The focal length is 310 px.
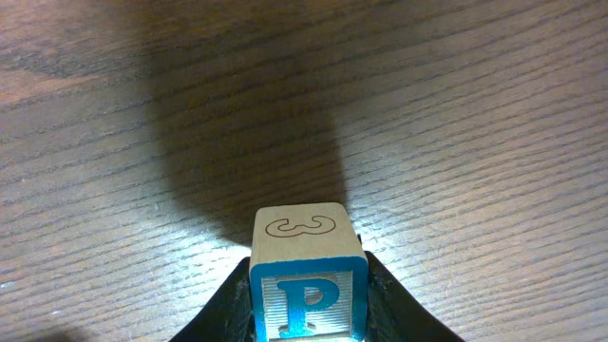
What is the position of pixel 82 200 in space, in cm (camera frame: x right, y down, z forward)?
(-6.9, 1.0, 9.6)

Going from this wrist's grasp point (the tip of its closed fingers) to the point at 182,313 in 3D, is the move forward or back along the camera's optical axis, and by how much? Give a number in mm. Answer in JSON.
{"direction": "forward", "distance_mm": 19}

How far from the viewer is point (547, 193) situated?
11.2 cm

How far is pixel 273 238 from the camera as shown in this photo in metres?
0.084

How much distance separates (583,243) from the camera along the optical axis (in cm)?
12.2

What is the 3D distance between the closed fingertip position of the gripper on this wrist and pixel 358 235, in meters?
0.028

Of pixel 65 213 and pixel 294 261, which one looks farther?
pixel 65 213

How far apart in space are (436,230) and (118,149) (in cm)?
11.0

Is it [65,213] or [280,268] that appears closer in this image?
[280,268]

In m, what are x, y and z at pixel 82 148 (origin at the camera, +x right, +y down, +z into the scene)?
(-0.065, -0.006, 0.091)

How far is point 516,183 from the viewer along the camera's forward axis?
0.109 metres

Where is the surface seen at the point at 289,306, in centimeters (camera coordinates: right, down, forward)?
(-0.3, 3.5, 7.8)

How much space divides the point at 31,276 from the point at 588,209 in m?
0.202

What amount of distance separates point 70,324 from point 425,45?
6.05 inches

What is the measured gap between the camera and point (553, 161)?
10.8cm

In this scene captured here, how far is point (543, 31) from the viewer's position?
9.3 cm

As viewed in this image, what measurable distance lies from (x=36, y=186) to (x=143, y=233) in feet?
0.111

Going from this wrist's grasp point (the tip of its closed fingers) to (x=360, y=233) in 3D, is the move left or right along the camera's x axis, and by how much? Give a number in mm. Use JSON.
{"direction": "right", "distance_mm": 21}

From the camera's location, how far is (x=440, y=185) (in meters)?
0.107

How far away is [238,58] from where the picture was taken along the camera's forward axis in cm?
8.7

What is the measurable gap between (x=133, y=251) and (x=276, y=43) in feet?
0.270

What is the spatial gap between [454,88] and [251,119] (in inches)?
2.52

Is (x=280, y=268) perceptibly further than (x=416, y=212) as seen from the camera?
No

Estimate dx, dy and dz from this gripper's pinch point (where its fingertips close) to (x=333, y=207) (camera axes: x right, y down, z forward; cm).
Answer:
(1.1, -2.3, 0.4)

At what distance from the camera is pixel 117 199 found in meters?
0.097
